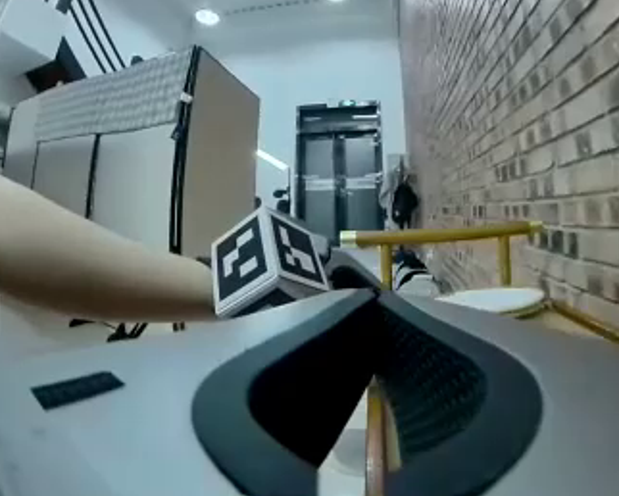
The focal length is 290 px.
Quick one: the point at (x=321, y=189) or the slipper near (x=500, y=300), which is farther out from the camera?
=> point at (x=321, y=189)
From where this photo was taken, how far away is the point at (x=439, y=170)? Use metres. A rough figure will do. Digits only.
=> 1.8
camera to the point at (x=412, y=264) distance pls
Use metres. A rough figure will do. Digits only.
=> 2.0
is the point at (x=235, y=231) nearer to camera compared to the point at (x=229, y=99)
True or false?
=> true
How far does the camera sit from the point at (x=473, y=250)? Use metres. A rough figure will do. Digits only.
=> 1.1
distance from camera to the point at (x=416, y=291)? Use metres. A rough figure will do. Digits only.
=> 1.7
